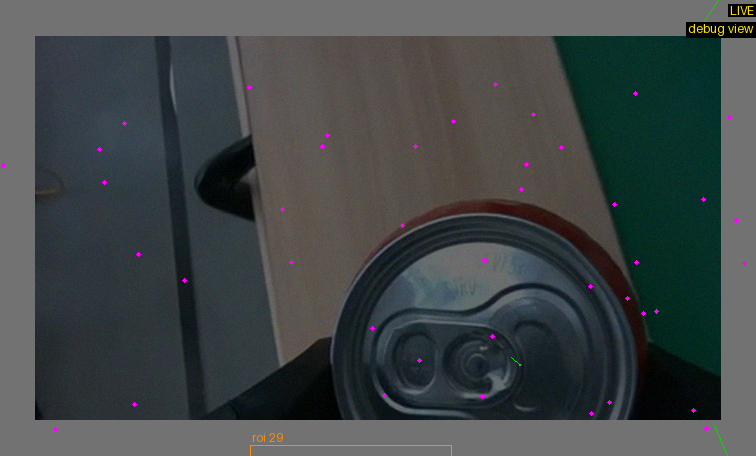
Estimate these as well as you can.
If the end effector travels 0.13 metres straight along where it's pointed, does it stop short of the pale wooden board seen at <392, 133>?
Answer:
Yes
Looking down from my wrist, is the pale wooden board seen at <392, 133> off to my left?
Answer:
Yes
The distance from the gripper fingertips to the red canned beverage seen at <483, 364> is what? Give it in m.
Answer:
0.023 metres
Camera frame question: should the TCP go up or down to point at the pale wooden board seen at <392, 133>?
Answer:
Up
